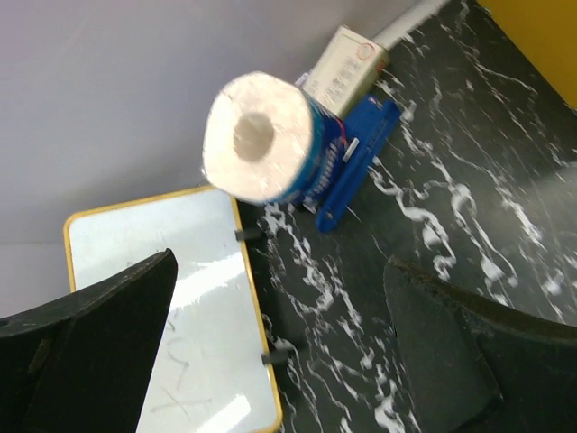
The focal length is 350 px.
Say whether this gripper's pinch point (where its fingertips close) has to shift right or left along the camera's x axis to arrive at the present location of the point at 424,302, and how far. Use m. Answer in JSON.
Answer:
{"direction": "right", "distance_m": 0.045}

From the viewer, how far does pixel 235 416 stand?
1.296 ft

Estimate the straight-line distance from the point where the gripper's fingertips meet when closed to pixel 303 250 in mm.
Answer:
277

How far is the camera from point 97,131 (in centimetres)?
35.7

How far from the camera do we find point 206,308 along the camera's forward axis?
0.415 meters

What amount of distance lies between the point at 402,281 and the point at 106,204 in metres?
0.444

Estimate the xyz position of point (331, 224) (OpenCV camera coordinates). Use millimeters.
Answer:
(56, 6, 400)

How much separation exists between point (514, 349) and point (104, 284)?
108 mm

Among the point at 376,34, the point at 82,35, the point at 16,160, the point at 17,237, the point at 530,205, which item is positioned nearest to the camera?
the point at 82,35

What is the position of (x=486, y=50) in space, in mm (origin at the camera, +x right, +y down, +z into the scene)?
(199, -164, 340)

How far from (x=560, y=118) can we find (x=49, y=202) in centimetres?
54.1

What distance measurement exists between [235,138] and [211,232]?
0.162m

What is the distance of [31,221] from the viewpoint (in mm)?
433

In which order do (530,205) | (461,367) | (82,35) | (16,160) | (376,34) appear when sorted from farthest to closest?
(376,34)
(16,160)
(530,205)
(82,35)
(461,367)

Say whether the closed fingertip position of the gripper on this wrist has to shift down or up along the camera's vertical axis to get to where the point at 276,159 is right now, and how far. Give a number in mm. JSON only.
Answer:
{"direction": "up", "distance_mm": 68}

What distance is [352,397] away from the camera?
1.275ft

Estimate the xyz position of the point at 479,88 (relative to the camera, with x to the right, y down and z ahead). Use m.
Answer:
(0.193, -0.127, 0.342)

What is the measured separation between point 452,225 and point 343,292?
135 millimetres

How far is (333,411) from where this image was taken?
398mm

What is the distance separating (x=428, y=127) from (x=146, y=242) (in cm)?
34.4

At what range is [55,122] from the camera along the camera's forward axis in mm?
324

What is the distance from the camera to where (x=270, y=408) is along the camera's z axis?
0.399 metres

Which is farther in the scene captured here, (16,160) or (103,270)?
(103,270)

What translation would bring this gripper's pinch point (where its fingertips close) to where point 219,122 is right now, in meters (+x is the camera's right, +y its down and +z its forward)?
(-0.052, -0.103, 0.158)

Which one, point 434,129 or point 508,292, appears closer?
point 508,292

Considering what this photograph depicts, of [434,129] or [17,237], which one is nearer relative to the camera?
[434,129]

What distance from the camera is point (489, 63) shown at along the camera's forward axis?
33.8cm
